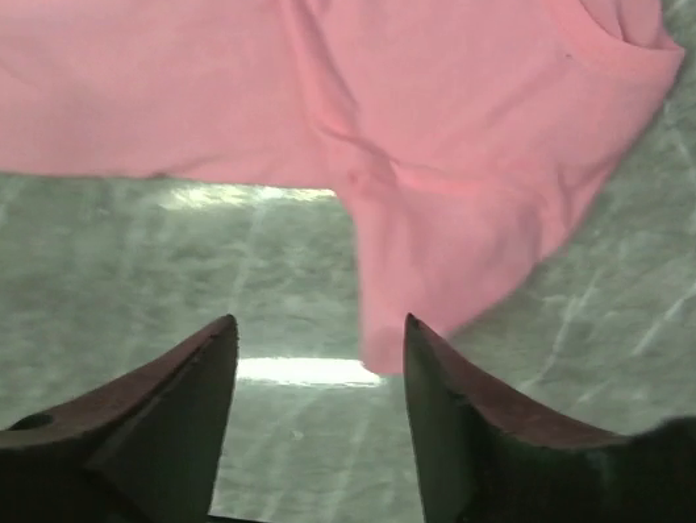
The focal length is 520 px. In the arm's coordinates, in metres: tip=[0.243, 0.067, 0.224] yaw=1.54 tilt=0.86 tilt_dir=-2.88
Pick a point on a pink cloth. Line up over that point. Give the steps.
Pink cloth: pixel (465, 92)
Spot straight below the gripper: (431, 271)
Offset right in the image ~ 0.021 m
Offset up in the image ~ 0.122 m
Image right, in the arm's axes = (cos(yaw), sin(yaw)) = (cos(1.54), sin(1.54)) = (0.031, 1.000)
Image up, in the arm's axes = (-sin(yaw), cos(yaw)) = (-1.000, 0.031)
Move = offset right * image right + offset up * image up = 0.021 * (0.031, 1.000) + 0.122 * (-1.000, 0.031) = (-0.121, 0.025) m
New position = tip + move = (0.243, 0.067) + (-0.121, 0.025) = (0.122, 0.092) m
Distance to move = sqrt((-0.121)**2 + 0.025**2) = 0.124 m
Lined up to begin with (within 0.02 m)? 0.124 >= 0.02, so no
